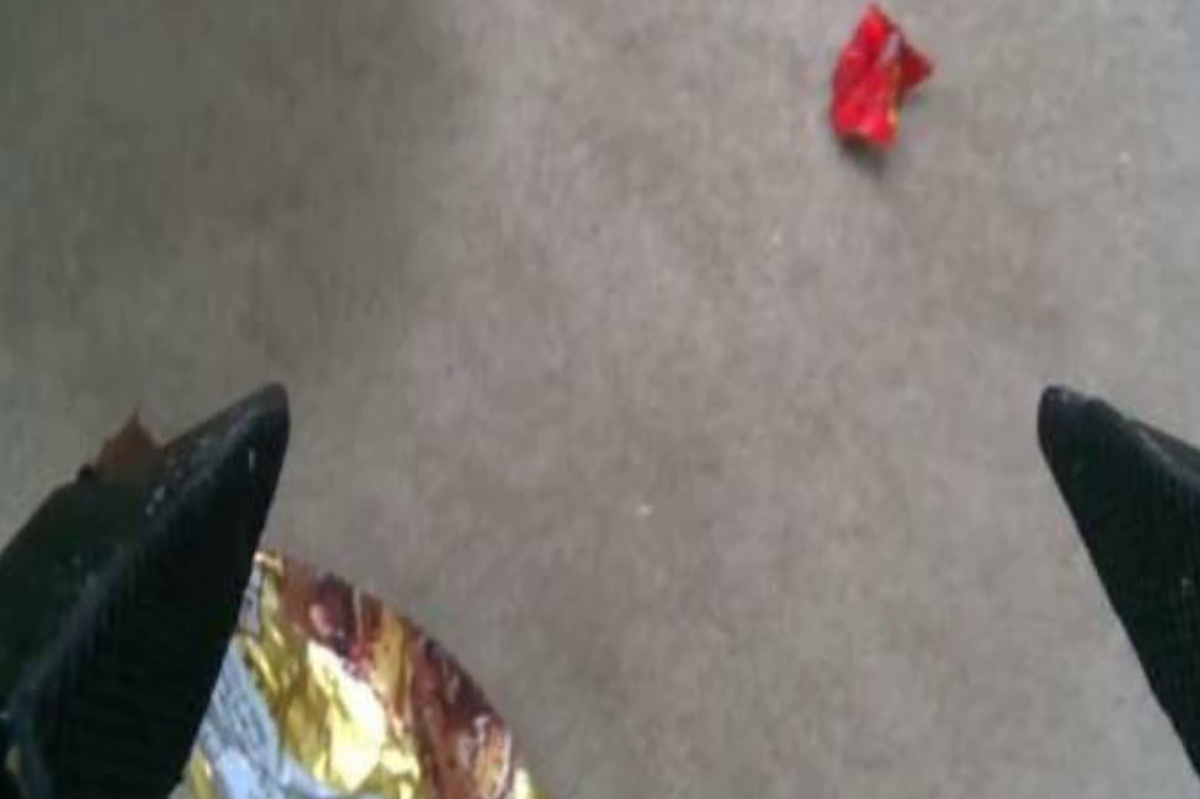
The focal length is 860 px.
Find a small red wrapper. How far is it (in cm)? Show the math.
Position in the image: (881, 68)
Endpoints: (843, 140), (902, 33)
Size in pixels = √((902 - 843)² + (140 - 33)²) = 122 px
Actual size ≈ 5.7 cm
Distance = focal length × actual size / size in pixels = 860 × 5.7 / 122 = 40.2 cm
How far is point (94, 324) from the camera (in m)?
0.27
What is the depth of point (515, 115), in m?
0.35
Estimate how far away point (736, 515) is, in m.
0.31
